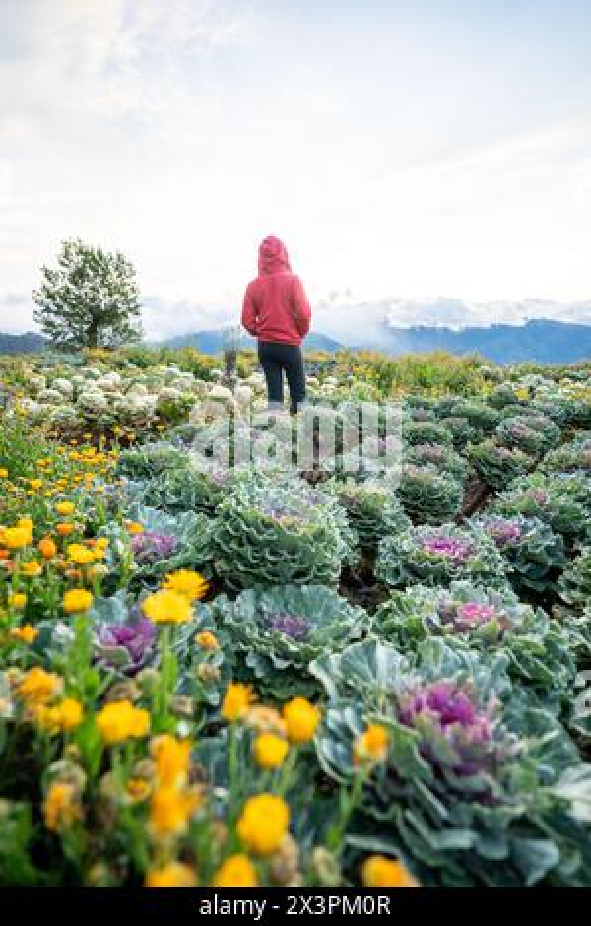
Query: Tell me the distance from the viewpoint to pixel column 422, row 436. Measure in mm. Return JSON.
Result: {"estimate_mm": 3882}
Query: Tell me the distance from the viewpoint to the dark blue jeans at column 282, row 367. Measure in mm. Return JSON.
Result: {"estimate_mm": 4499}
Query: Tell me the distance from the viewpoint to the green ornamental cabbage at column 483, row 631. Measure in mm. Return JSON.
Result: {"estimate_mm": 1541}
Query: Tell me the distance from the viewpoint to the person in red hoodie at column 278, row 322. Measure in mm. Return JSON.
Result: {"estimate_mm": 4268}
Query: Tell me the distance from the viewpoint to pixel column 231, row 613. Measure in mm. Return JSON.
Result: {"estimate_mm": 1620}
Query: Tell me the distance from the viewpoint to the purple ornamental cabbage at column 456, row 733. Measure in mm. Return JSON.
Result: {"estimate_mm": 1095}
